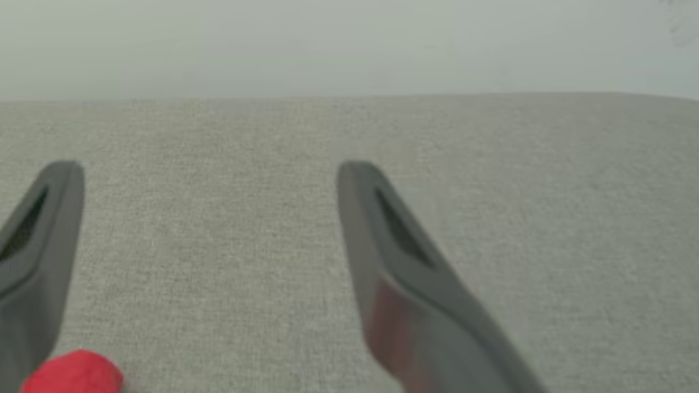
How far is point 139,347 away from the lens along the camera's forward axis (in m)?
0.279

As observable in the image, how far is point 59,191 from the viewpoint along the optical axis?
0.091 meters

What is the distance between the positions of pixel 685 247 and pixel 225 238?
9.27 inches

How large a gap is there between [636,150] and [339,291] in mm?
240

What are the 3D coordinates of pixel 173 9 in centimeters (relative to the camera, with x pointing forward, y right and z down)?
(62.0, -17.7, -19.2)

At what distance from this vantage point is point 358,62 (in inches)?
26.42

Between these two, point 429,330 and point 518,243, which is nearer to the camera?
point 429,330

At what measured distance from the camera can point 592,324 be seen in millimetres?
320

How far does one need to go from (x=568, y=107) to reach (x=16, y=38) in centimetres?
53.6

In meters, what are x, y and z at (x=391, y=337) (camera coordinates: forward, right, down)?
(0.086, 0.005, 0.018)

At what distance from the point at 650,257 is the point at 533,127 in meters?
0.139

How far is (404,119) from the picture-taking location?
47.2 centimetres

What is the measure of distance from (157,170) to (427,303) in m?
0.343

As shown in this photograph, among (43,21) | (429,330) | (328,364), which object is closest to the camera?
(429,330)

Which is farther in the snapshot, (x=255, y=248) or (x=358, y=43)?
(x=358, y=43)

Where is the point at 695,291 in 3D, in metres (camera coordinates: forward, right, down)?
(0.343, 0.159, 0.044)

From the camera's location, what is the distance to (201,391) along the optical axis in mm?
267

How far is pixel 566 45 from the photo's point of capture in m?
0.678

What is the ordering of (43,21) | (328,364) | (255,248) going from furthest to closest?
1. (43,21)
2. (255,248)
3. (328,364)

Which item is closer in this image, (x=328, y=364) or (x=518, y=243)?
(x=328, y=364)

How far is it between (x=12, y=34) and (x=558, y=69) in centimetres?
57.2

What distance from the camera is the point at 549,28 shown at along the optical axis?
2.188 ft

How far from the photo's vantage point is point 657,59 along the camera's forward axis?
694mm
